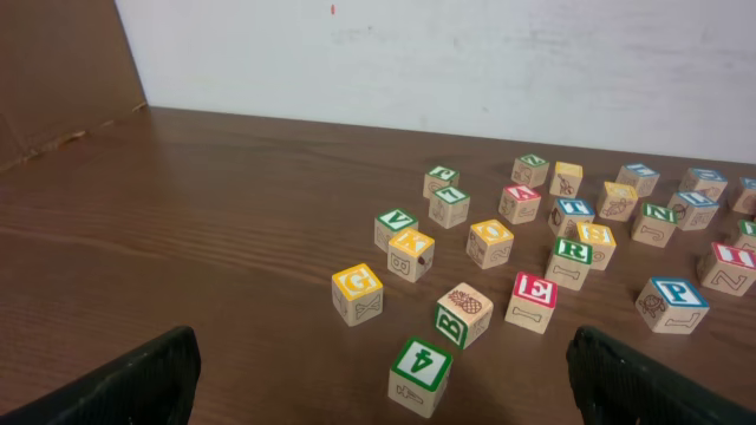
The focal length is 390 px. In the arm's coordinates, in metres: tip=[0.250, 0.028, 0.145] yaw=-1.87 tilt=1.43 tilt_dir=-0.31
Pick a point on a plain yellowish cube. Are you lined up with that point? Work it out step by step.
Plain yellowish cube: pixel (491, 237)
Spot straight below the gripper: below the image
Offset right in the image ≈ 0.103 m
Offset up in the image ≈ 0.208 m
Image right, in the arm's axes = (cos(yaw), sin(yaw)) = (cos(-1.87), sin(-1.87)) = (-0.295, -0.956)
Image up, in the arm's axes = (-sin(yaw), cos(yaw)) = (0.956, -0.295)
Move = offset right * image right + offset up * image up = 0.103 * (-0.295, -0.956) + 0.208 * (0.956, -0.295) = (0.168, -0.160) m
New position = tip + move = (0.250, 0.028) + (0.168, -0.160) = (0.418, -0.132) m
Length of the move = sqrt(0.168^2 + (-0.160)^2) = 0.232 m
Lined up (within 0.02 m)? 0.232 >= 0.02, so no
